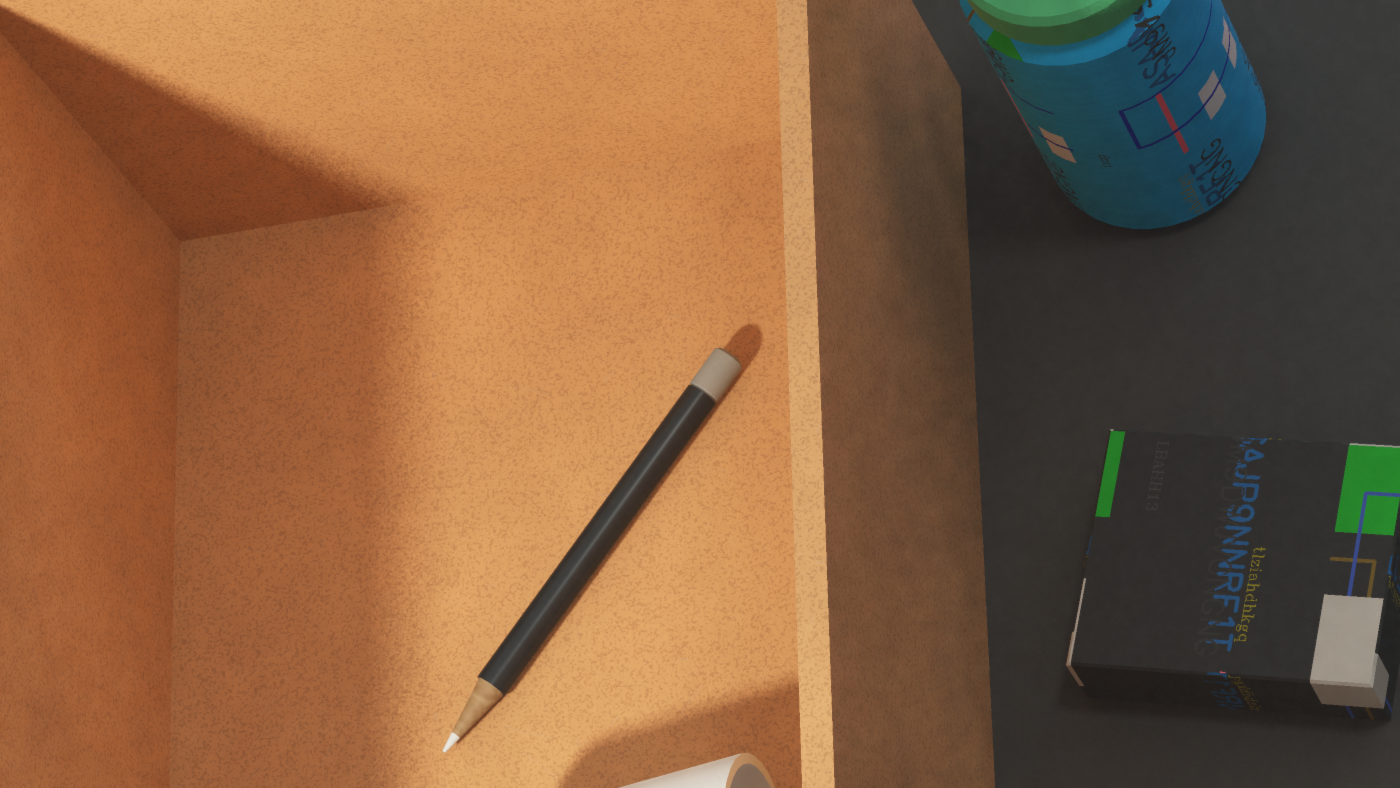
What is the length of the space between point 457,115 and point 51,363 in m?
0.147

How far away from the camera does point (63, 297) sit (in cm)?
168.0

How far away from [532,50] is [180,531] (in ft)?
0.617

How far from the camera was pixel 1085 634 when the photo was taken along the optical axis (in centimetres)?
160.5

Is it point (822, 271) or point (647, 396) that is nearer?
point (822, 271)

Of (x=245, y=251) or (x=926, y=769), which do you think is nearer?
(x=926, y=769)

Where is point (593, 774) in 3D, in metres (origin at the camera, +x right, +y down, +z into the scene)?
(-0.031, 0.110, 1.660)

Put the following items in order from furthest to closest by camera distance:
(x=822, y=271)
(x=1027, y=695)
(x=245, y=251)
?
(x=245, y=251)
(x=1027, y=695)
(x=822, y=271)

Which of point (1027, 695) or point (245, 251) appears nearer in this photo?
point (1027, 695)

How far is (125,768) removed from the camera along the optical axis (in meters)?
1.670

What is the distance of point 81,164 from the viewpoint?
1711 mm

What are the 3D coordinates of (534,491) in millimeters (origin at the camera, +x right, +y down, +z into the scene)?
(-49, 29, 1706)

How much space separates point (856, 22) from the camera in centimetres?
160.3

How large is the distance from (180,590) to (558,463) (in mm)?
123

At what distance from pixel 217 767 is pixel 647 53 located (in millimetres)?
247

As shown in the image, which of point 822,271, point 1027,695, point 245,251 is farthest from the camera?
point 245,251

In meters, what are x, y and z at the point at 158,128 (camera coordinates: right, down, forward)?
(-0.163, -0.080, 1.718)

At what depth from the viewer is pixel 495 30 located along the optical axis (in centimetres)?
167.0

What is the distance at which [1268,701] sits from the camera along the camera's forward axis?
5.244 feet

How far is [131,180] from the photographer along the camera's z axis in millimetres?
1746

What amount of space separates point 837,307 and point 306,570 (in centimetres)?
25.6

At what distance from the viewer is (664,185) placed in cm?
173.7

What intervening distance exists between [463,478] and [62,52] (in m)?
0.175
